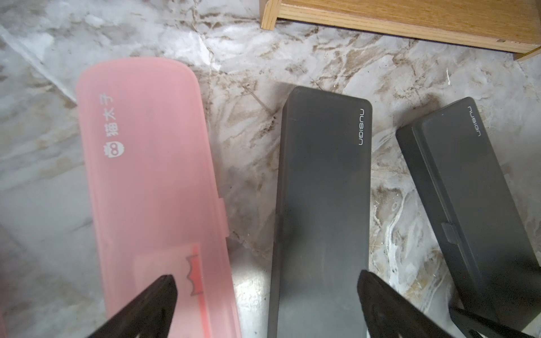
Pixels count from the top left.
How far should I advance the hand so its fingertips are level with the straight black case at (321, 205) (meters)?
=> 0.048 m or so.
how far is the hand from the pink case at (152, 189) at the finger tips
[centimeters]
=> Close to 8.6 cm.
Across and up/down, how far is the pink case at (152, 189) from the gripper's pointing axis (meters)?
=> Move the gripper 0.072 m left and 0.027 m up.
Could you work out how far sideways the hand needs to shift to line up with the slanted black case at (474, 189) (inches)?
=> It comes to 7.1 in right.
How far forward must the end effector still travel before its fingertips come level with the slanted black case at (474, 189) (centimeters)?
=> Roughly 7.9 cm ahead of the tips.
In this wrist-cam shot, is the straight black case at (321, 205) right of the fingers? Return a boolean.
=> True
